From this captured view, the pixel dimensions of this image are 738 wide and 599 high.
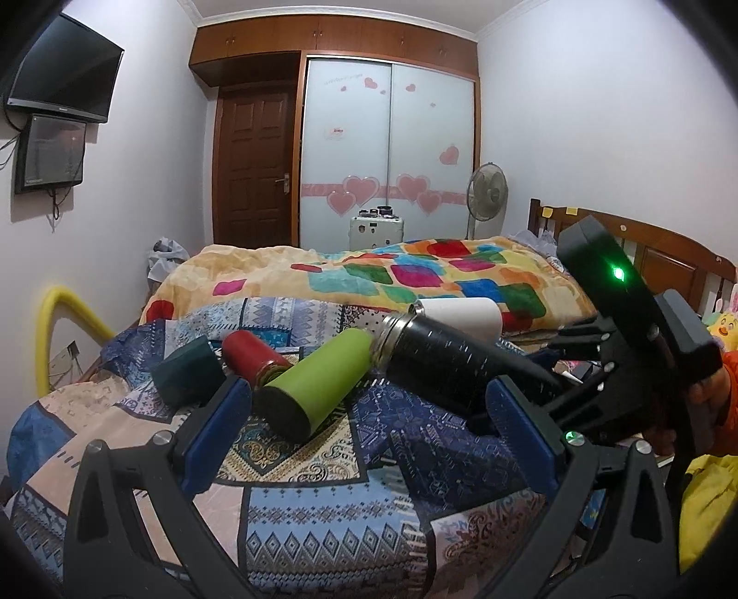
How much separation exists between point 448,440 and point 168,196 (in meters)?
2.35

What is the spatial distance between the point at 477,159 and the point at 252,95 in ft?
7.50

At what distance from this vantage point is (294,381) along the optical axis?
9.91 inches

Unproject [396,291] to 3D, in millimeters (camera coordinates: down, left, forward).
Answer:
(-15, -76, 796)

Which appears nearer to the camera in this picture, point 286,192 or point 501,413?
point 501,413

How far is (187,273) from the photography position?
0.73m

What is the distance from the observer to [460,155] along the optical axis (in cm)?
215.9

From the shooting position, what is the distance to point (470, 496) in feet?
0.61

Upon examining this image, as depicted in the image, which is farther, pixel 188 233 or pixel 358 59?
pixel 188 233

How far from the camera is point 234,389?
0.09 m

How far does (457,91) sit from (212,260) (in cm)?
241.0

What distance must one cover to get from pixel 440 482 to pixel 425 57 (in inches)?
109.05

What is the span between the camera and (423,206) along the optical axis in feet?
7.43

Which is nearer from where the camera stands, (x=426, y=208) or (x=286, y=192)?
(x=426, y=208)

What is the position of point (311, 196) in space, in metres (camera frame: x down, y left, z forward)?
(-0.792, 0.456, 2.114)

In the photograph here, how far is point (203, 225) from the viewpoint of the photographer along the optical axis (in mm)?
2464

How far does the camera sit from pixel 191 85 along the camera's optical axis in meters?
1.61

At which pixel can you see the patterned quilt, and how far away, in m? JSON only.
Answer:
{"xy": [323, 507], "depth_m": 0.179}
